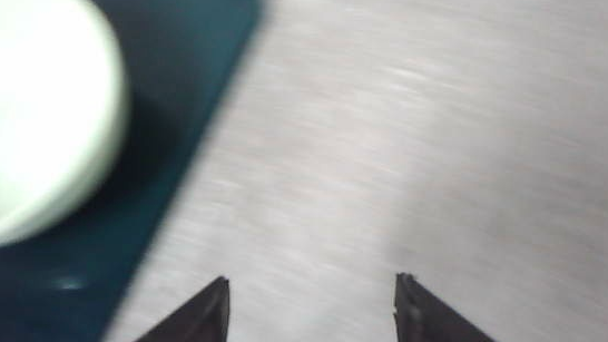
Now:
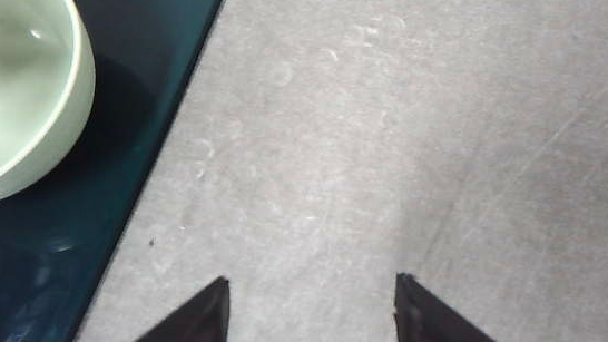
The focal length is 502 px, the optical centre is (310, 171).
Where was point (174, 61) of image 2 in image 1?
[202, 96]
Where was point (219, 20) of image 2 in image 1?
[252, 56]
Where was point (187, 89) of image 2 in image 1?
[214, 126]
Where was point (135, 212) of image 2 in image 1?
[146, 254]
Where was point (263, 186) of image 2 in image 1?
[287, 234]
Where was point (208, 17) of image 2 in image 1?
[240, 52]
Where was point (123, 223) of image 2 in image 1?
[136, 265]
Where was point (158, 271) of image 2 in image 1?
hidden
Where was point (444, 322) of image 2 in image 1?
on the gripper
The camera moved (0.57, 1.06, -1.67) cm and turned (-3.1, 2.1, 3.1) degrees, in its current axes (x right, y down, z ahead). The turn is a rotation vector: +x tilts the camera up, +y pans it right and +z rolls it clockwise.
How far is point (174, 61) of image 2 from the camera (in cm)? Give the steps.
In image 1: (202, 96)
Lens distortion: small
Corrected for the turn = (202, 96) rotated by (3.1, -2.1, -3.1) degrees = (177, 74)
Disparity in y = 74 − 61 = 13 px
Pixels from centre = 74 − 171 = -97 px
Depth = (focal length × move down − pixels from centre × move ahead) ÷ disparity = (502 × 1.06 − (-97) × (-1.67)) ÷ 13 = (532.12 − 161.99) ÷ 13 = 370.13 ÷ 13 = 28.5 cm
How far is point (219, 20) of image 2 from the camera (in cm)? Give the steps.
In image 1: (252, 56)
Lens distortion: small
Corrected for the turn = (252, 56) rotated by (3.1, -2.1, -3.1) degrees = (225, 30)
Disparity in y = 30 − 20 = 10 px
Pixels from centre = 30 − 171 = -141 px
Depth = (focal length × move down − pixels from centre × move ahead) ÷ disparity = (502 × 1.06 − (-141) × (-1.67)) ÷ 10 = (532.12 − 235.47) ÷ 10 = 296.65 ÷ 10 = 29.7 cm
